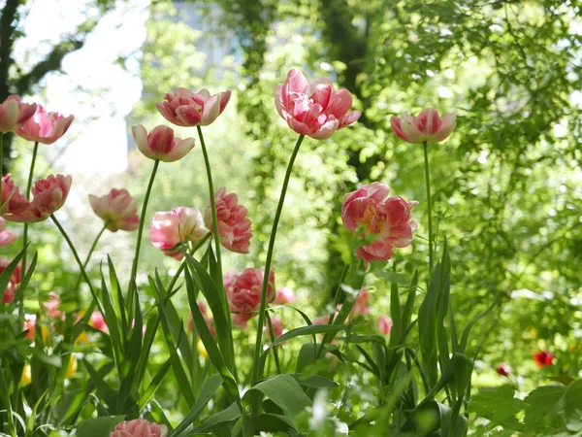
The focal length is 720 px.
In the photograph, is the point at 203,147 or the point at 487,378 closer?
the point at 203,147

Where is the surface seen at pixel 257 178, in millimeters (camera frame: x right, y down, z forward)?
(-139, -167, 2980)

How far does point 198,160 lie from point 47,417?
33.2 ft

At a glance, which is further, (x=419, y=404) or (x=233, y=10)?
(x=233, y=10)

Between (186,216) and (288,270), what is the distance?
1.86 metres

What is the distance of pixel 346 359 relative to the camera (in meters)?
0.75

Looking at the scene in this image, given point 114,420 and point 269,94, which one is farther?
point 269,94

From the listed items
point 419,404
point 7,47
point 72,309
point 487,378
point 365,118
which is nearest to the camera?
point 419,404

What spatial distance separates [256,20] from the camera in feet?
10.3

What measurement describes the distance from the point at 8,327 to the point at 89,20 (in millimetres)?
1640

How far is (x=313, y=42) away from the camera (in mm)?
3266

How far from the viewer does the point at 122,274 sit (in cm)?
975

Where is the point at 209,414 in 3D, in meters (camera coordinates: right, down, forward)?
(-0.11, 0.27, 1.00)

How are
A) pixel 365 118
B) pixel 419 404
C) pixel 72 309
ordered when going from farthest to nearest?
pixel 365 118, pixel 72 309, pixel 419 404

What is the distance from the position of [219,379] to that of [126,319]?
0.21m

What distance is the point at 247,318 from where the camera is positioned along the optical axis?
1.02 metres

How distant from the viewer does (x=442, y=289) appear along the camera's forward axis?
0.85 meters

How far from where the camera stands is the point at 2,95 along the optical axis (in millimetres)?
1723

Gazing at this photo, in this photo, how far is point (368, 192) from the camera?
852mm

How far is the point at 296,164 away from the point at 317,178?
117 millimetres

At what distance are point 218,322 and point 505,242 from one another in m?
1.13

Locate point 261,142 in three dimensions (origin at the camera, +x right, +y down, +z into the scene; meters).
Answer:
(-0.12, -0.30, 2.80)

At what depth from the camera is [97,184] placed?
11.7m
